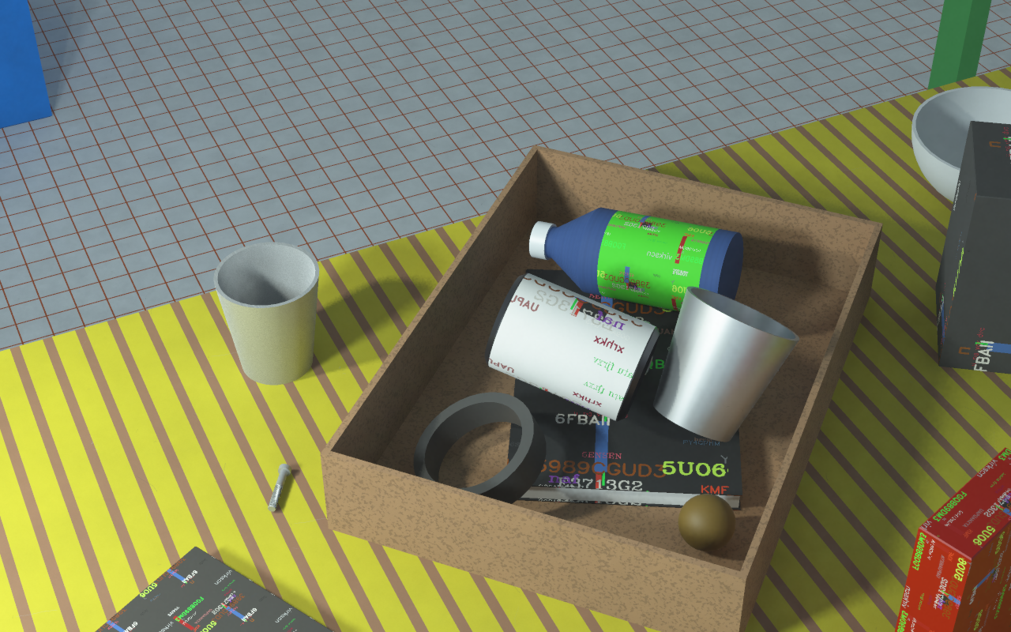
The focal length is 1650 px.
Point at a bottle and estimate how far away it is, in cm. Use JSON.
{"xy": [641, 256], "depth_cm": 128.3}
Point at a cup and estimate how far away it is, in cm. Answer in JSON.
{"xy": [719, 363], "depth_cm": 115.6}
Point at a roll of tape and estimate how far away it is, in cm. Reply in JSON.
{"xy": [476, 417], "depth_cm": 121.6}
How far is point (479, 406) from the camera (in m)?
1.207
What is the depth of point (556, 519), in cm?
108.1
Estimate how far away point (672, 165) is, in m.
1.516
